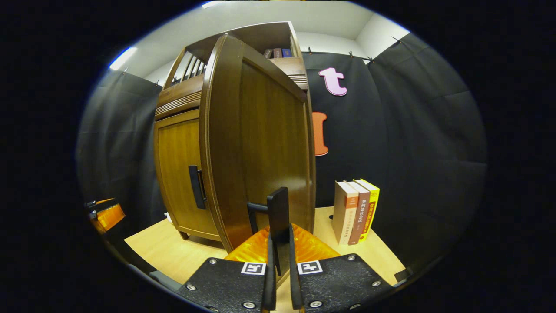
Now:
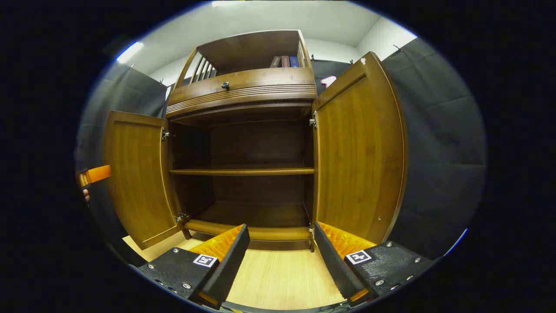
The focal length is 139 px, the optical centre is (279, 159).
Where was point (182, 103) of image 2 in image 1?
[170, 104]
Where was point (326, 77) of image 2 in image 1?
[324, 69]
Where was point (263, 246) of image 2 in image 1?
hidden
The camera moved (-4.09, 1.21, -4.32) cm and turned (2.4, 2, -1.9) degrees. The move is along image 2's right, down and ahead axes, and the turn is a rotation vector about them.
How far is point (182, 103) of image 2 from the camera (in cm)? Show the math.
In image 1: (170, 104)
Lens distortion: too large to triangulate
Depth by eye ≈ 41.4 cm
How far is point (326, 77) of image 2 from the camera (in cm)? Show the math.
In image 1: (324, 69)
Lens distortion: too large to triangulate
Depth by eye ≈ 103.0 cm
